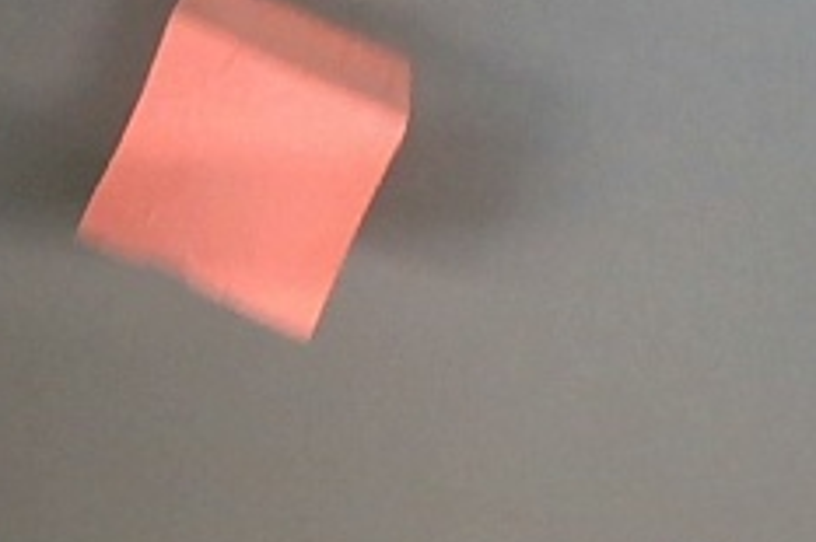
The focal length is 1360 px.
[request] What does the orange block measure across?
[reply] Approx. 5.9 centimetres.
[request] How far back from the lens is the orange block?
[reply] Approx. 31.7 centimetres.
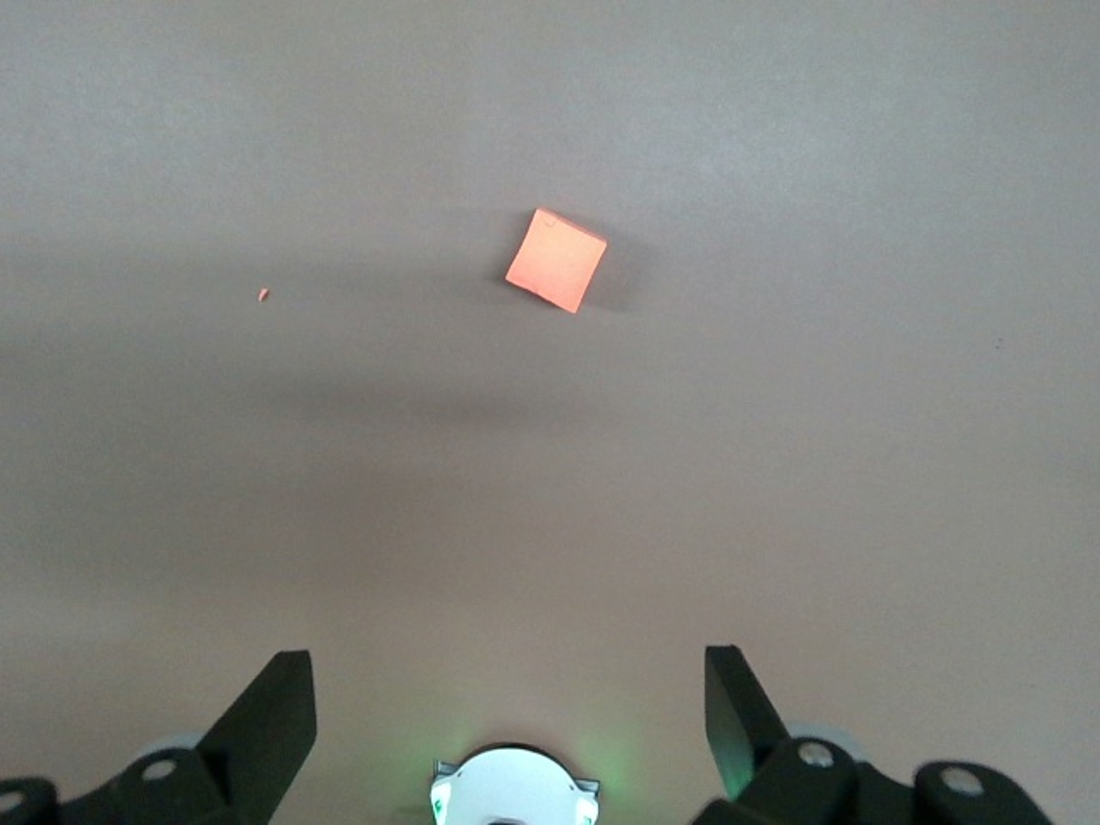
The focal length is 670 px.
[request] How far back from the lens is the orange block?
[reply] Approx. 52.7 centimetres.
